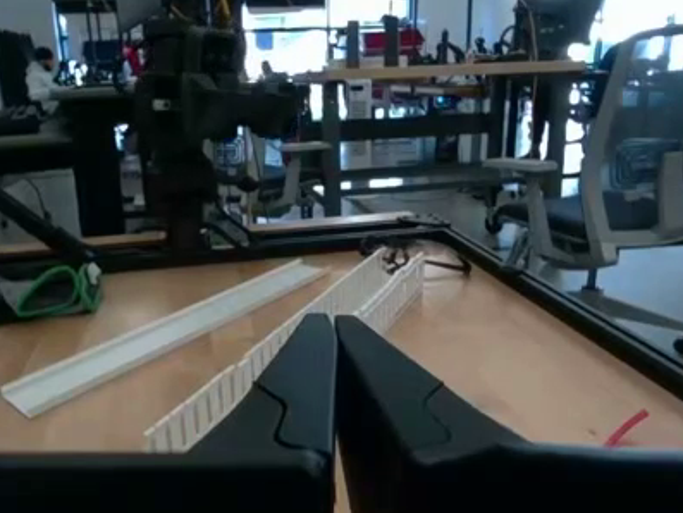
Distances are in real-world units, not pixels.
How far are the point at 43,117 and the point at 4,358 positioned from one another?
0.798 meters

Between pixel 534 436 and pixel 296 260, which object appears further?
pixel 296 260

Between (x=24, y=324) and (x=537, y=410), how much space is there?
505 millimetres

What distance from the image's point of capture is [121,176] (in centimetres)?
109.5

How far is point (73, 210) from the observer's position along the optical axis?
1129 mm

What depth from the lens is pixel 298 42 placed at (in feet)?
14.671

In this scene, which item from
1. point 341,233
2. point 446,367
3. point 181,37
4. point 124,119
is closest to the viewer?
point 446,367

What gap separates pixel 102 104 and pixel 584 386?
37.40 inches

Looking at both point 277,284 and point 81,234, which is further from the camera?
point 81,234

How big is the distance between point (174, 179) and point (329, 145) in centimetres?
200.5

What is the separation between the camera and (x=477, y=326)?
58.8 cm

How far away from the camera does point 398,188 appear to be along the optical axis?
3.591 m

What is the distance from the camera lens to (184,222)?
0.725 m

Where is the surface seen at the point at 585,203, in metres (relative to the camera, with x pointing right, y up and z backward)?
(0.754, 0.166, -1.849)

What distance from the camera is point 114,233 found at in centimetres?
112.3

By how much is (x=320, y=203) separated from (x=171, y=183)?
2.271m

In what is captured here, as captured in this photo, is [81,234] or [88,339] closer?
[88,339]

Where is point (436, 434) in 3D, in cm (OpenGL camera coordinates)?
(1.0, -2.0, -6.4)

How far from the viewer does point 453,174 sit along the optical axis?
3654mm

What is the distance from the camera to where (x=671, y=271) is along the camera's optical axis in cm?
289.8

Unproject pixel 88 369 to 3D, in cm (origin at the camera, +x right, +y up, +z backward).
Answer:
(-22.7, -10.1, -47.8)

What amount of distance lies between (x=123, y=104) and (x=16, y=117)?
0.792 ft

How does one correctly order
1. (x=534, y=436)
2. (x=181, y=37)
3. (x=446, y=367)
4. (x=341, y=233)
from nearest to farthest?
(x=534, y=436) → (x=446, y=367) → (x=181, y=37) → (x=341, y=233)
